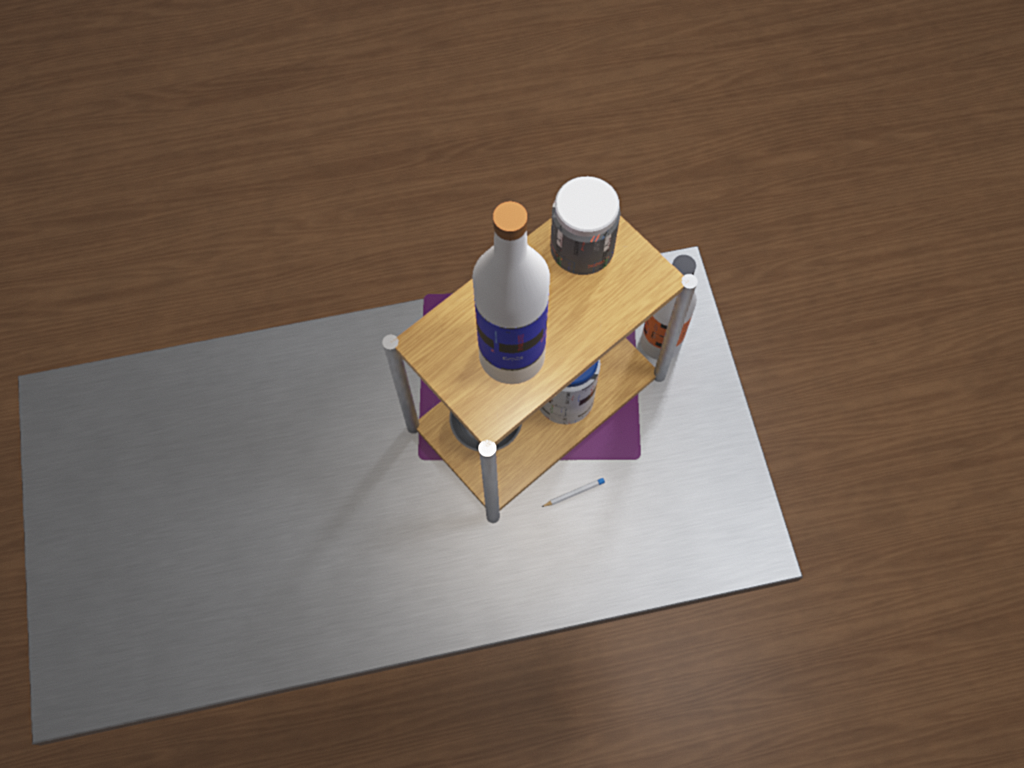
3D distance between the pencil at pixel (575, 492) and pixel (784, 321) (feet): 4
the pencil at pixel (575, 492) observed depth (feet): 5
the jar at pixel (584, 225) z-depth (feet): 4
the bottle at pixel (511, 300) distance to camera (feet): 3
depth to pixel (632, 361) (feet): 5
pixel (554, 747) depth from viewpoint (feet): 7
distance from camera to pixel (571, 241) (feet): 4
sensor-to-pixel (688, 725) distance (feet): 7
